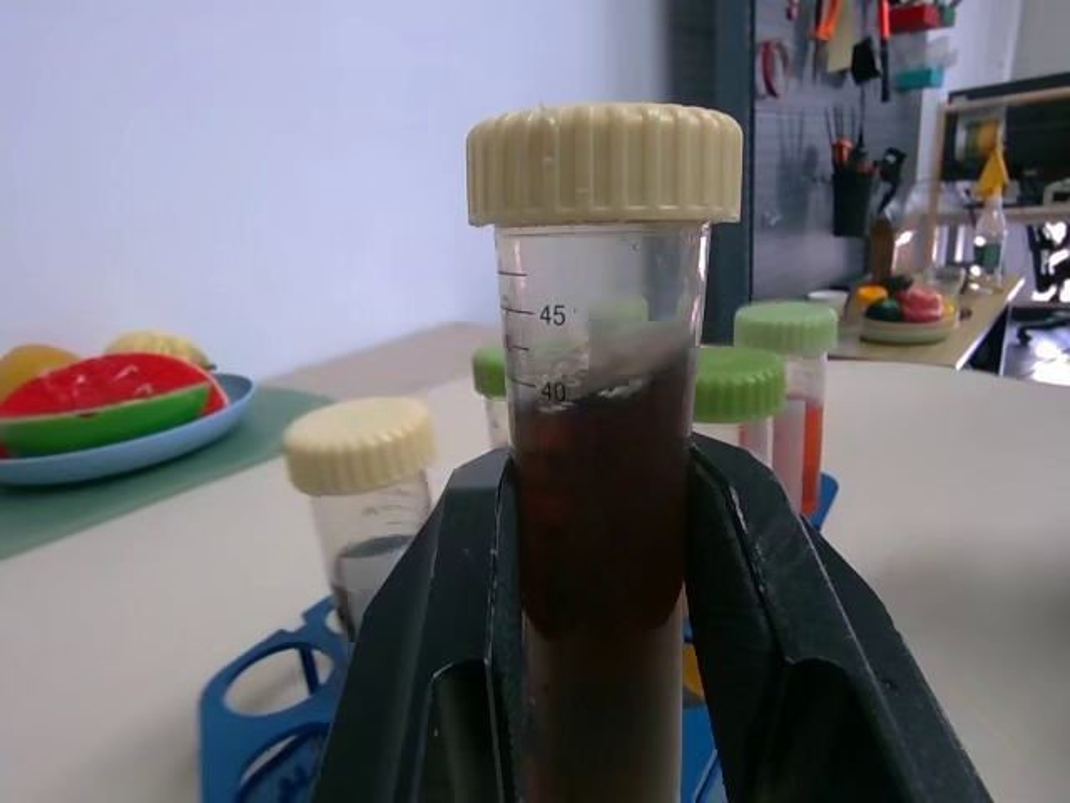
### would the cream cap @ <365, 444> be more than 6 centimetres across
No

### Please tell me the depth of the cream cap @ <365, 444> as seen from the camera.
0.151 metres

